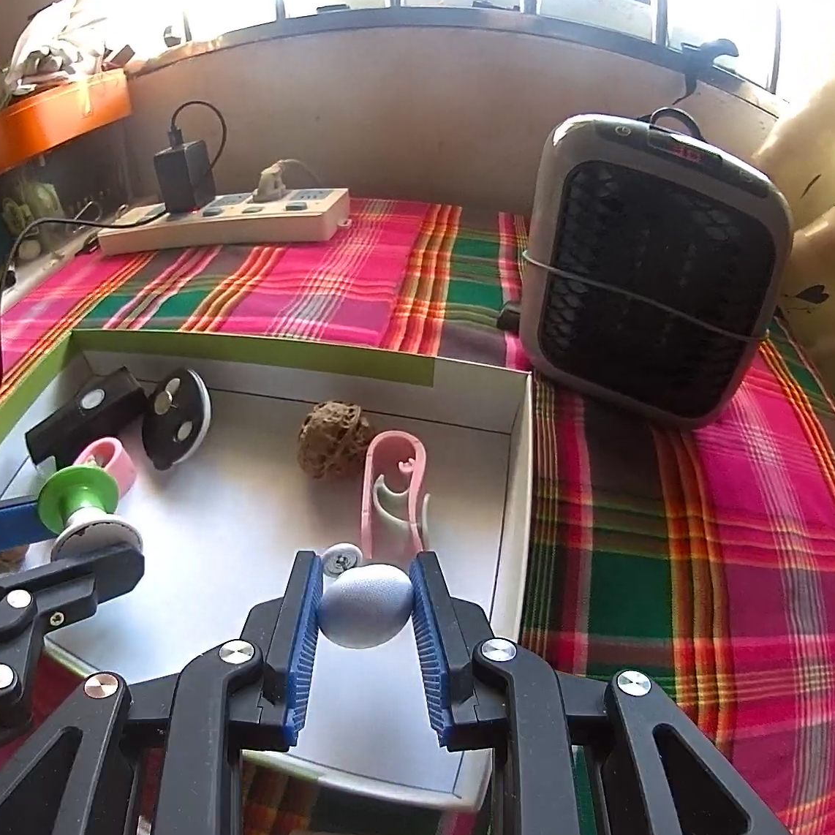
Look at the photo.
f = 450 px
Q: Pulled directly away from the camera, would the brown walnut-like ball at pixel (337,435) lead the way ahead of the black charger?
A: No
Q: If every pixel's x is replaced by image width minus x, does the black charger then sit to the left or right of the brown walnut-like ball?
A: Right
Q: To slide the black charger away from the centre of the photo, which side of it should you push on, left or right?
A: Right
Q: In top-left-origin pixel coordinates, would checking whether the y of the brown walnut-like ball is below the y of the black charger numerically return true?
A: No
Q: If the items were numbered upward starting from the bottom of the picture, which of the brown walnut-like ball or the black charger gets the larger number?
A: The black charger
